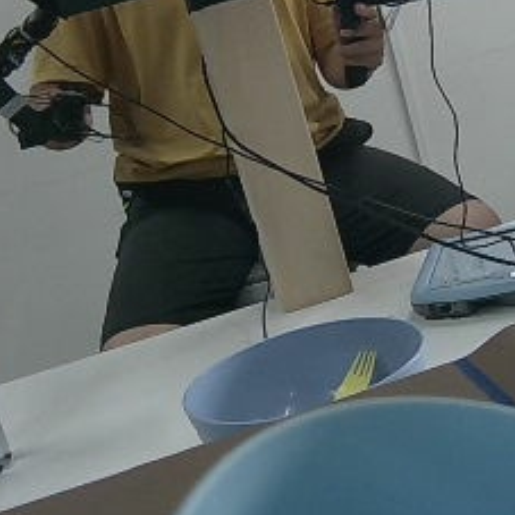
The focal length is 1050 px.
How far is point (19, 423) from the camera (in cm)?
117.4
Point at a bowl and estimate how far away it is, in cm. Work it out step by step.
Pixel: (282, 375)
Edges: (187, 409), (418, 329)
Size in the image = sqrt((418 - 187)^2 + (409 - 329)^2) = 244 px
True size ≈ 19.4 cm
Depth = focal length * true size / size in the image = 1050 * 19.4 / 244 = 83.5 cm
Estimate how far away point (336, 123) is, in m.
1.836
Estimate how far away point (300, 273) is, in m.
1.318
